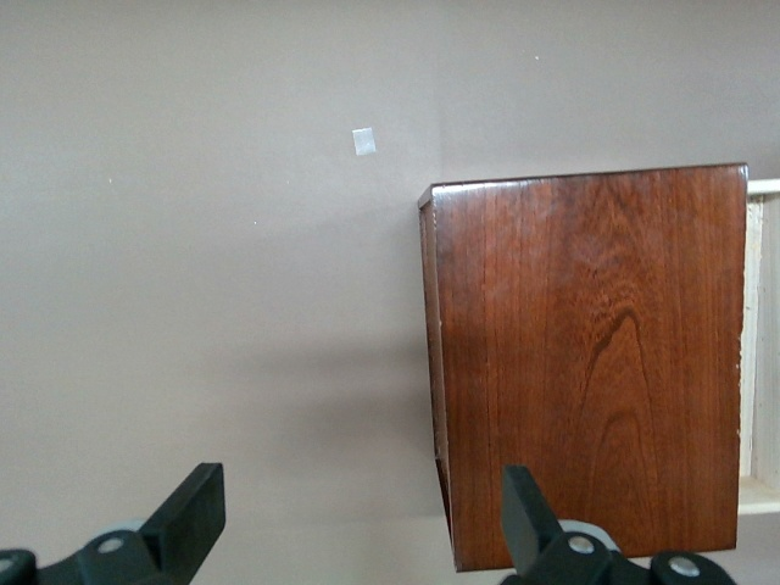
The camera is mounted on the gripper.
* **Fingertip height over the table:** 43.3 cm.
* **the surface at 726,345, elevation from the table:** 20.5 cm.
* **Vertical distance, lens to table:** 58.8 cm.
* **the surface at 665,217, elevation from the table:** 20.5 cm.
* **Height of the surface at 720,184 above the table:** 20.5 cm.
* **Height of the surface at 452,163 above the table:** 0.0 cm.
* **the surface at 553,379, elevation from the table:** 20.6 cm.
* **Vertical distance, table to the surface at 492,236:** 20.6 cm.
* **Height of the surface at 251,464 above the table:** 0.0 cm.
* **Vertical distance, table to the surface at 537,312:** 20.6 cm.
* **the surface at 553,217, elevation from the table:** 20.6 cm.
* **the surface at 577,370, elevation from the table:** 20.6 cm.
